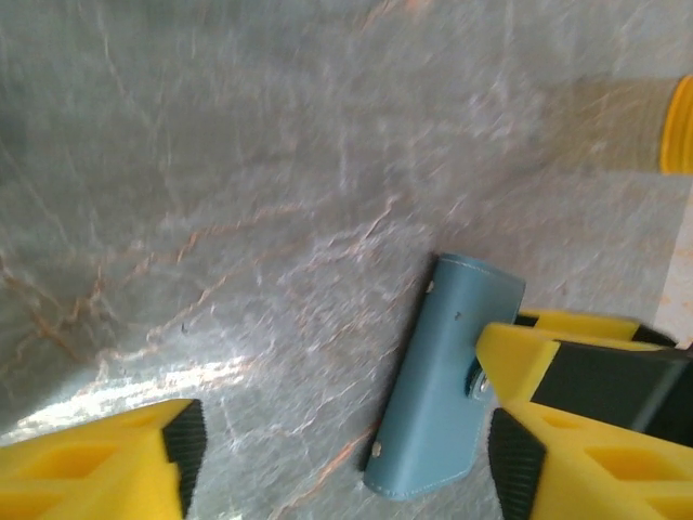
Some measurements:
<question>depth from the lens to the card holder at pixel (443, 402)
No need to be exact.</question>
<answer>Looks like 19 cm.</answer>
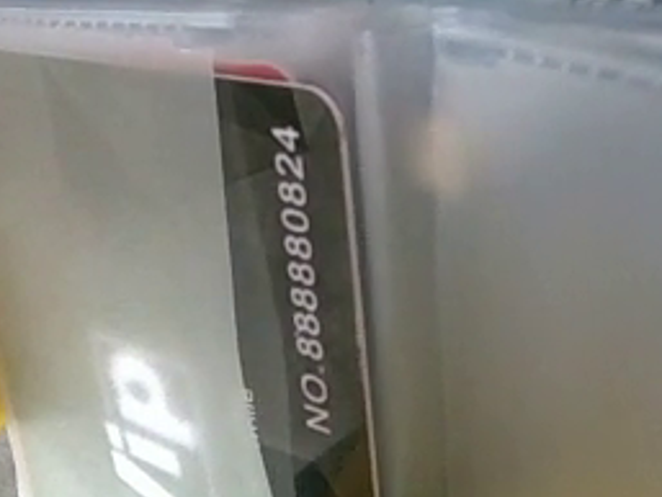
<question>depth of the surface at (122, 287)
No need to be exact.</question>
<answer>Looks like 10 cm.</answer>
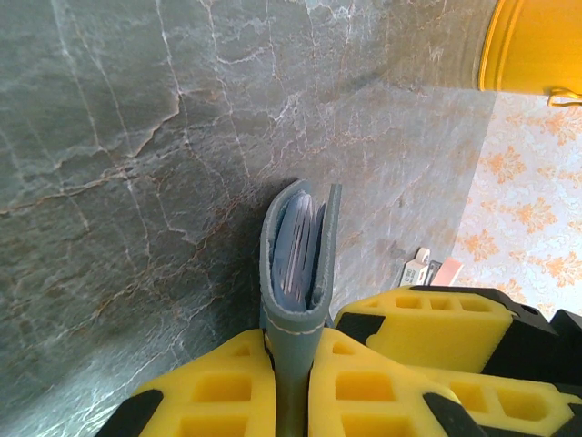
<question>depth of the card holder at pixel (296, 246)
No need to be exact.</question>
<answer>Looks like 10 cm.</answer>
